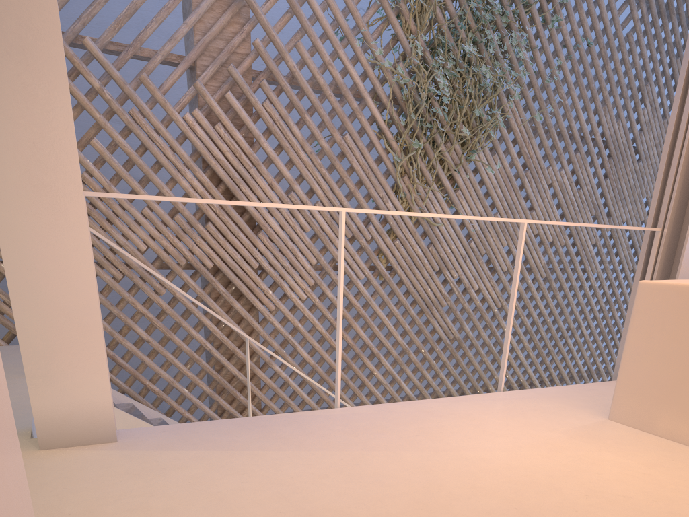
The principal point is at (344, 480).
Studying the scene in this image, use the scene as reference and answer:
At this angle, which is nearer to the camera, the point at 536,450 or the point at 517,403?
the point at 536,450

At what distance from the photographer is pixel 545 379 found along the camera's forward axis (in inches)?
158

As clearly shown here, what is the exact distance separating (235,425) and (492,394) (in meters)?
0.81

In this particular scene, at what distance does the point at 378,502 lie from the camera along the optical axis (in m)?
0.95

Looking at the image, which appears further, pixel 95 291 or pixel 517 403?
pixel 517 403

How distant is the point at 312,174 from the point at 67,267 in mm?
1916

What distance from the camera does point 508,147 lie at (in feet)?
10.3

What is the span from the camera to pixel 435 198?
119 inches

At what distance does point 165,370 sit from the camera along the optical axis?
261 cm

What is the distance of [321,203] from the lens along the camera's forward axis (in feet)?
8.97

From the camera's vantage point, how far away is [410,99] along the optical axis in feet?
8.79

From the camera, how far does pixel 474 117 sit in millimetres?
2921

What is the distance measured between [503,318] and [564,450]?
270 cm

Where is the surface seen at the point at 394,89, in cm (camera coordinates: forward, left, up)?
(267, -24, 189)

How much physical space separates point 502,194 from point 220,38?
1736 millimetres

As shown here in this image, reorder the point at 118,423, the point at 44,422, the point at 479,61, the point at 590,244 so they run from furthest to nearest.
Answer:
the point at 590,244
the point at 479,61
the point at 118,423
the point at 44,422

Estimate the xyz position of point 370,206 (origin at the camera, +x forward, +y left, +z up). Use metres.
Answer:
(4.28, -0.20, 2.13)

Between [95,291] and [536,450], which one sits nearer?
[95,291]

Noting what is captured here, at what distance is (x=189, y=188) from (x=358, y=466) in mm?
1857

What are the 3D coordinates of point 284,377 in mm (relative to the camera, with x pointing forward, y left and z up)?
(2889, 311, 538)

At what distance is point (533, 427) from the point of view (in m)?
1.39

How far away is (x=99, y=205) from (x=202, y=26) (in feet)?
2.78

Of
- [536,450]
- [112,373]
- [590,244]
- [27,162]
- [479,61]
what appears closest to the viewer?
[27,162]
